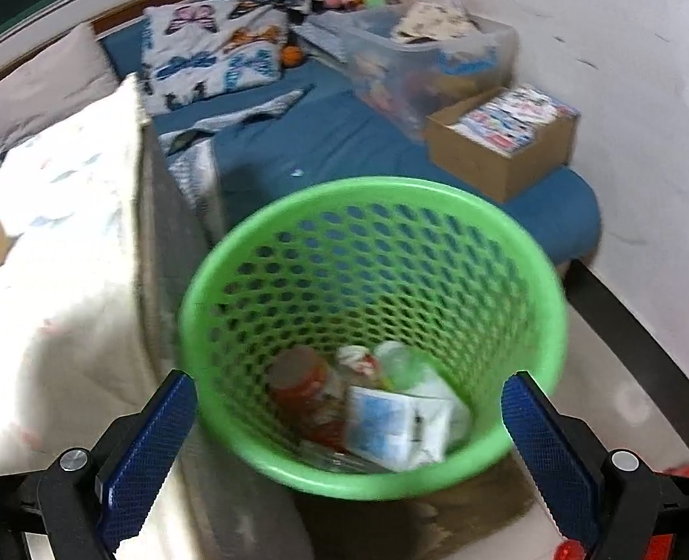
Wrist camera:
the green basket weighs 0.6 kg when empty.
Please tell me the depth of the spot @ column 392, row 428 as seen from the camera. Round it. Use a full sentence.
From the look of it, the spot @ column 392, row 428 is 12 in from the camera.
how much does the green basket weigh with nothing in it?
0.6 kg
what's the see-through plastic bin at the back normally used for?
storing things
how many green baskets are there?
just one
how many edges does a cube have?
a cube has twelve edges.
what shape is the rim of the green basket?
the rim is round.
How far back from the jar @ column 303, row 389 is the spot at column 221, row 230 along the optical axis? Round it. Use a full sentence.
The range offset of the spot at column 221, row 230 beyond the jar @ column 303, row 389 is 17 in.
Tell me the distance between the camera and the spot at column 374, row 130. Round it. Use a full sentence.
In this image, the depth of the spot at column 374, row 130 is roughly 37 in.
